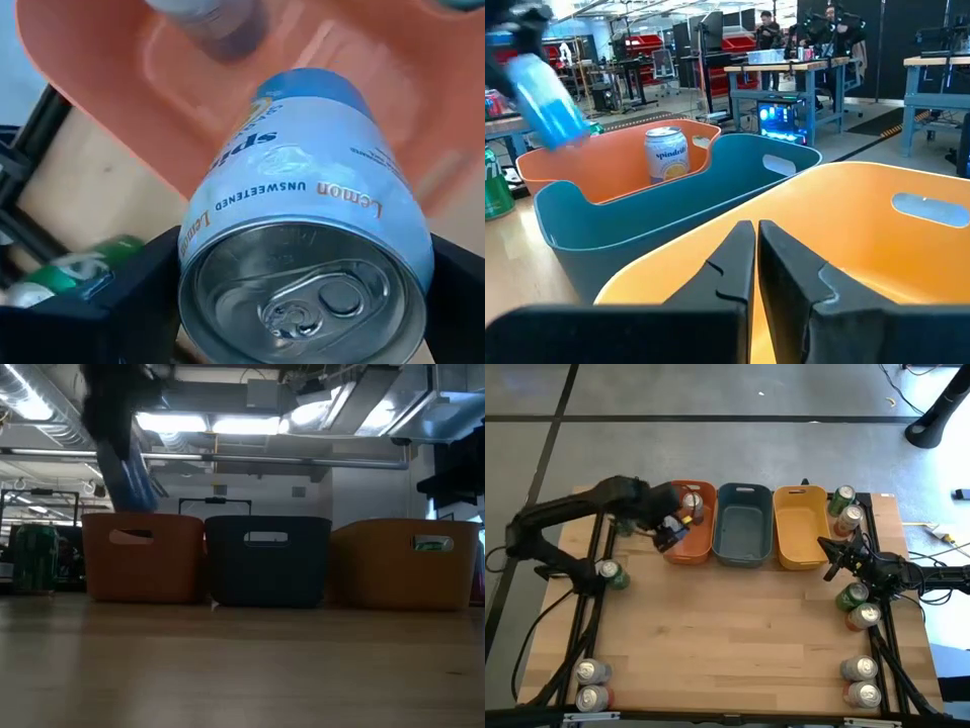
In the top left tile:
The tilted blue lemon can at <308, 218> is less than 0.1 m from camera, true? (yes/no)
Yes.
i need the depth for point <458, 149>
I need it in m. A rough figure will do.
It's about 0.20 m away.
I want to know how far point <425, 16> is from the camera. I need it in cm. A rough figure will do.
I'd say 23 cm.
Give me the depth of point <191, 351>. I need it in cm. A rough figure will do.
Approximately 35 cm.
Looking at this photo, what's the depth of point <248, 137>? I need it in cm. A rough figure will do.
That's 10 cm.
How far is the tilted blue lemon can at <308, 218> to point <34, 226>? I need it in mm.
About 383 mm.
